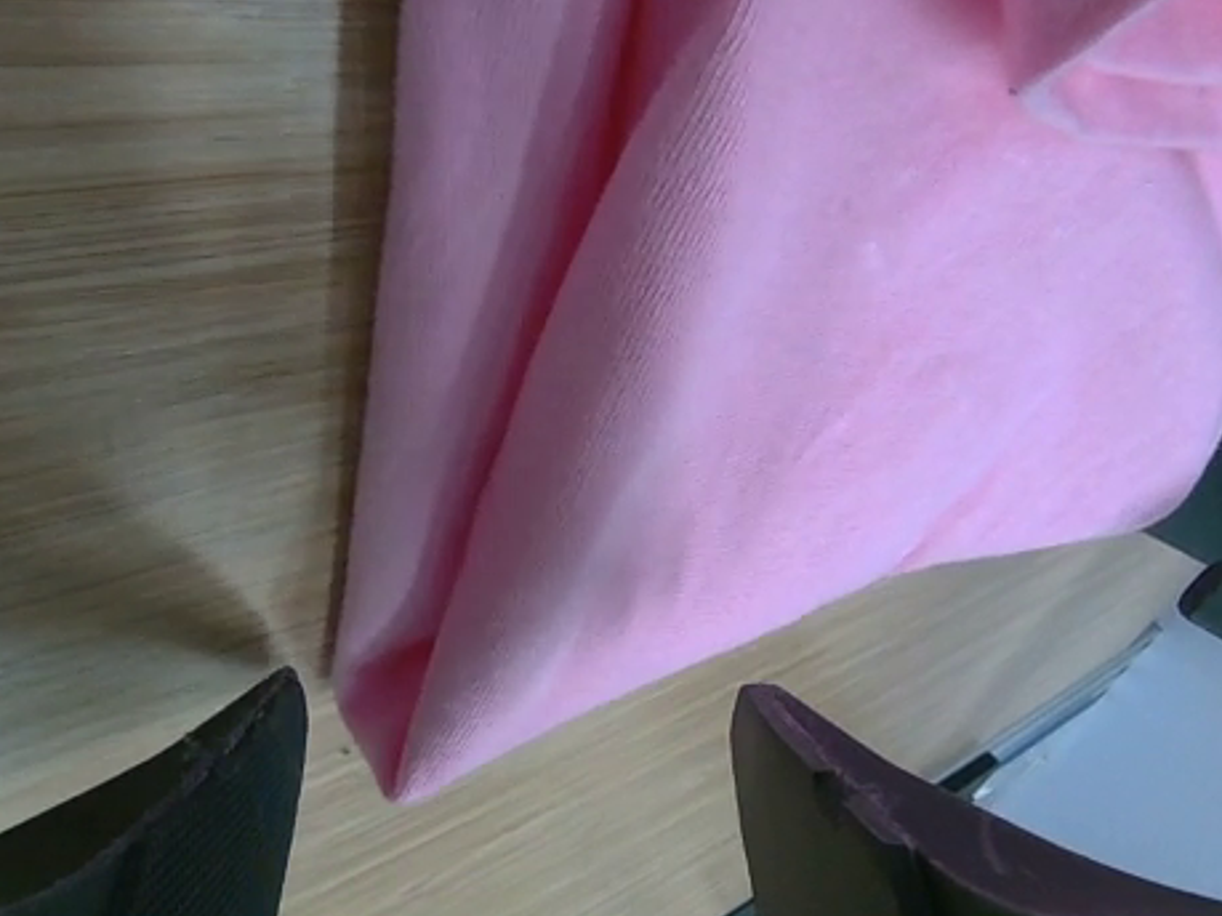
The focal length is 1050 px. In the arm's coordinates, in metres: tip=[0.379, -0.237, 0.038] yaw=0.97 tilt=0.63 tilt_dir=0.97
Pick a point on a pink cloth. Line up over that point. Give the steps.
Pink cloth: pixel (839, 251)
Going straight down, the gripper lands at: (524, 685)
Gap right in the image ~ 0.043 m
Gap up in the image ~ 0.056 m
Image right, in the arm's axes = (cos(yaw), sin(yaw)) = (cos(0.97), sin(0.97)) = (0.565, 0.825)
Image up, in the arm's axes = (-sin(yaw), cos(yaw)) = (-0.825, 0.565)
Move = gap right * image right + gap up * image up = 0.043 * (0.565, 0.825) + 0.056 * (-0.825, 0.565) = (-0.022, 0.067) m
Target = tip + move = (0.379, -0.237) + (-0.022, 0.067) = (0.357, -0.170) m
Length of the move = sqrt((-0.022)**2 + 0.067**2) = 0.071 m
Lined up already (within 0.02 m)? 0.071 >= 0.02, so no
